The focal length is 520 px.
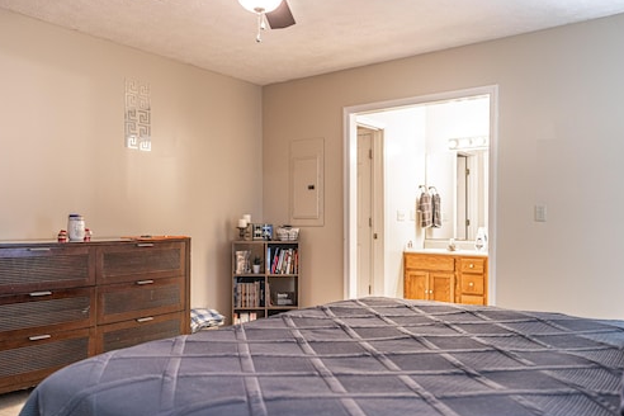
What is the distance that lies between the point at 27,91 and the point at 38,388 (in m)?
2.70

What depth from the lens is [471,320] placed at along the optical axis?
223cm

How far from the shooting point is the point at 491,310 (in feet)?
8.12

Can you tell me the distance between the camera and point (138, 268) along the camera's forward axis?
3.64 m

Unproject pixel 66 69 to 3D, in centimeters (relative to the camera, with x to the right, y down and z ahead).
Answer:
(-183, -104, 381)

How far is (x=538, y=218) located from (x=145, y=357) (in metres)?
3.25

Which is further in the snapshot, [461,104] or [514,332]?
[461,104]

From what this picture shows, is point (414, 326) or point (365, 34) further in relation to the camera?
point (365, 34)

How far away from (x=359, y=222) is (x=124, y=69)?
2993mm

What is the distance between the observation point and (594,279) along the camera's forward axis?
3734 mm

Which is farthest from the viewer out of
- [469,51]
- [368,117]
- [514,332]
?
[368,117]

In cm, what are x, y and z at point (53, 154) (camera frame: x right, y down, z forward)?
(-188, -39, 371)

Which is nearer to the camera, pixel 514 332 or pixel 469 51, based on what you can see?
pixel 514 332

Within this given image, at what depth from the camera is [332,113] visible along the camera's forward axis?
5.09m

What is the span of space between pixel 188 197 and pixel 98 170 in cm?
93

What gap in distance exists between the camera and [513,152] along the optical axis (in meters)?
4.07

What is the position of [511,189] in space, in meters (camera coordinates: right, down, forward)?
(1.54, -0.14, 4.07)

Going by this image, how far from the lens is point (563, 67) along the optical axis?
387cm

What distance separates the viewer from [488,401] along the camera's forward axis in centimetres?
125

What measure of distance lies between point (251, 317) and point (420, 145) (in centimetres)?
302

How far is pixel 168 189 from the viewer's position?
4.55 metres

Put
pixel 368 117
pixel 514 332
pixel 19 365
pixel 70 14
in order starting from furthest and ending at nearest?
pixel 368 117
pixel 70 14
pixel 19 365
pixel 514 332

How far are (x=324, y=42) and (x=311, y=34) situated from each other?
0.21 metres
